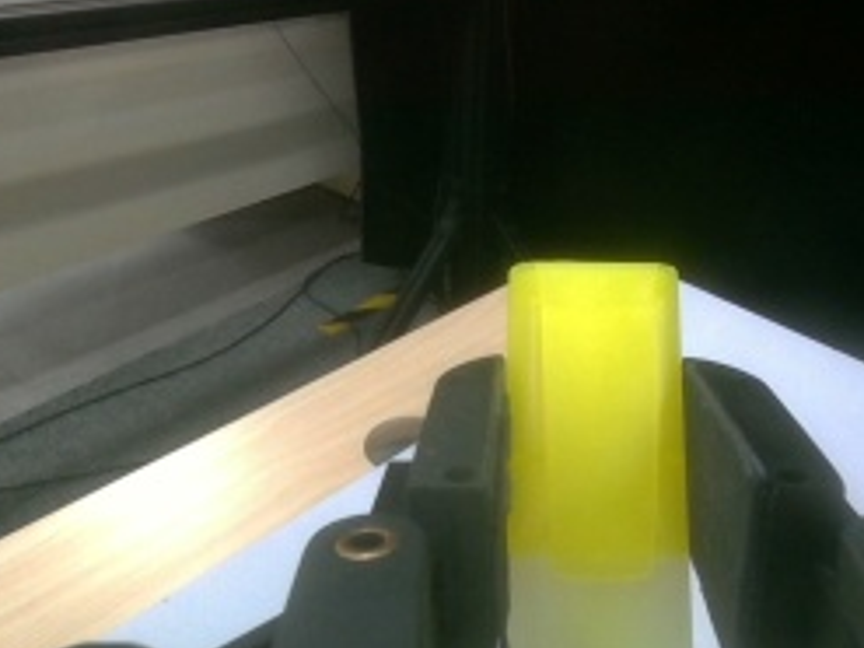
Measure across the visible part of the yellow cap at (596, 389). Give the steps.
Physical size ≈ 3.6 cm
Opposite edges: (596, 264), (596, 576)
Apparent size = 576 - 264 = 312 px
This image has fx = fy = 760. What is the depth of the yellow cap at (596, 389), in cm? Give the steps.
Distance = focal length × physical size / apparent size = 760 × 3.6 / 312 = 8.8 cm
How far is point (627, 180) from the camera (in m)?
1.18
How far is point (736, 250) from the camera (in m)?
1.07
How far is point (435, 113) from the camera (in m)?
1.41
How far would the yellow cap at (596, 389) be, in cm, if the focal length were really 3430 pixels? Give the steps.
Distance = focal length × physical size / apparent size = 3430 × 3.6 / 312 = 39.6 cm
